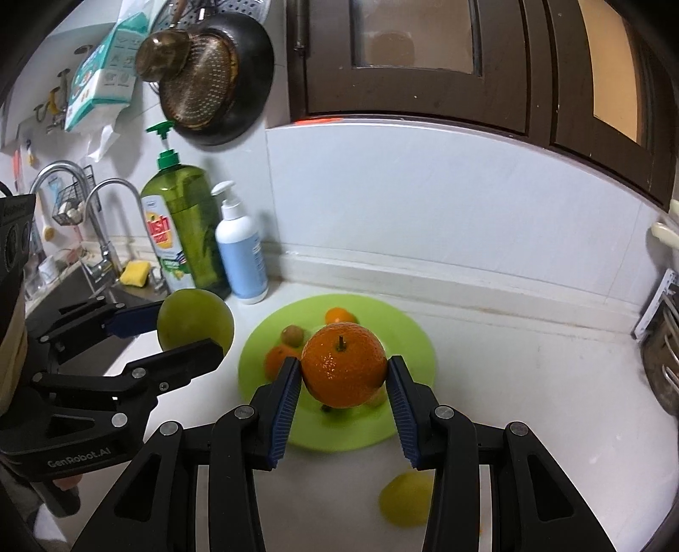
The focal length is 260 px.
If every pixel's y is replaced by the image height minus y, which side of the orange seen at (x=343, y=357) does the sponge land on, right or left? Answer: Left.
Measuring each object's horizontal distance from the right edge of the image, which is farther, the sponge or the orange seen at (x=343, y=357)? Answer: The sponge.
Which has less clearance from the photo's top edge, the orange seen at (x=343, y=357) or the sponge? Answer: The sponge.
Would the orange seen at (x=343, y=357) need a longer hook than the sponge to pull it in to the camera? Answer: No.
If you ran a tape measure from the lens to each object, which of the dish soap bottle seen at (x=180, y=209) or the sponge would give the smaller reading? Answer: The dish soap bottle.
